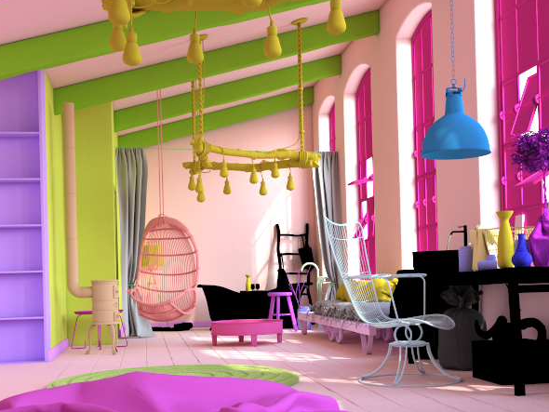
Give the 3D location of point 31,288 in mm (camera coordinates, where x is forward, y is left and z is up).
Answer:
(8601, 2532, -865)

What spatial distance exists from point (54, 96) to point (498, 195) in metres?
5.29

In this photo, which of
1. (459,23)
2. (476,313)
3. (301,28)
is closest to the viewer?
(476,313)

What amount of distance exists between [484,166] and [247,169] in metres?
3.72

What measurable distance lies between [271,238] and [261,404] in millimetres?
11782

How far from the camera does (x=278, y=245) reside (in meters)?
14.2

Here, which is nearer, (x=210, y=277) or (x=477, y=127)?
(x=477, y=127)

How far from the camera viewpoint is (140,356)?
870cm

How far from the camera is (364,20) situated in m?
10.5

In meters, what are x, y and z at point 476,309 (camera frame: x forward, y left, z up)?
(7.31, -1.81, -0.92)

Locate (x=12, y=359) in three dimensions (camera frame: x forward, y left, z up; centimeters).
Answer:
(850, 271, -159)

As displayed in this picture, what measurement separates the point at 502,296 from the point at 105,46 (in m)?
4.30

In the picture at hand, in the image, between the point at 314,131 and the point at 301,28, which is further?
the point at 314,131

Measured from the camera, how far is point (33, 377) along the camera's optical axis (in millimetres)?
7004

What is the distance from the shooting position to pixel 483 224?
24.2 ft

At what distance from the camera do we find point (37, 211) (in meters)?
8.69

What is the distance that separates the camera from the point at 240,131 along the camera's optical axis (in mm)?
14416

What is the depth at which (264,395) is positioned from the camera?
2634 millimetres

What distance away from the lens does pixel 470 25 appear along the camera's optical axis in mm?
7641

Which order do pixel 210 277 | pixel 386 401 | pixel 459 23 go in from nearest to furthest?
pixel 386 401 → pixel 459 23 → pixel 210 277

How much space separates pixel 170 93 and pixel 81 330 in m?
3.58

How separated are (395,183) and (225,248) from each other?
16.3 feet

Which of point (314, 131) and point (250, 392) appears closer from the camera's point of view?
point (250, 392)
